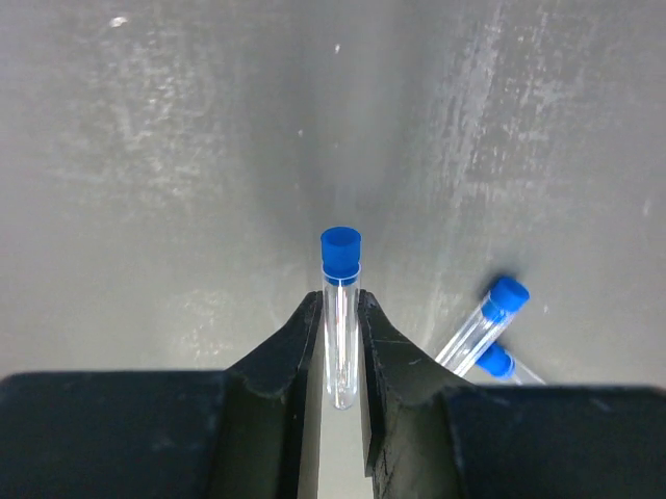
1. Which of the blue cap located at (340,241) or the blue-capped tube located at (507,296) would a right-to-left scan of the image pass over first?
The blue-capped tube.
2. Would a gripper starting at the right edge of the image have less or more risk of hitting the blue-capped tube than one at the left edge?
More.
